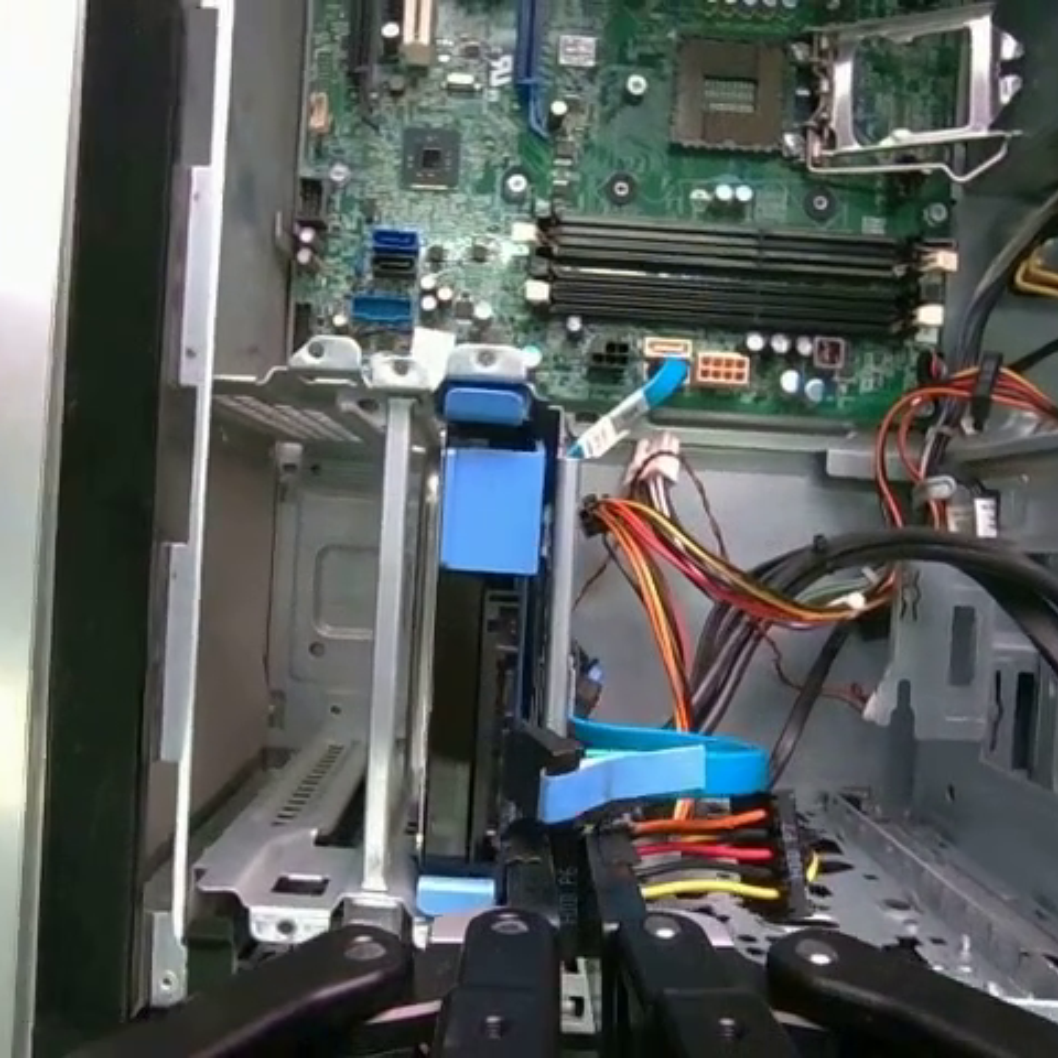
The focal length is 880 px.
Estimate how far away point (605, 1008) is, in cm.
12.0
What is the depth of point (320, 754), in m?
0.315
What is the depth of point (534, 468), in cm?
19.0
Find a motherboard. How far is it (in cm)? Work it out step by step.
Position in the image: (571, 181)
Endpoints: (298, 211), (948, 211)
Apparent size = 948 - 298 = 650 px
Real size ~ 24.7 cm
Depth = focal length * real size / apparent size = 880 * 24.7 / 650 = 33.4 cm
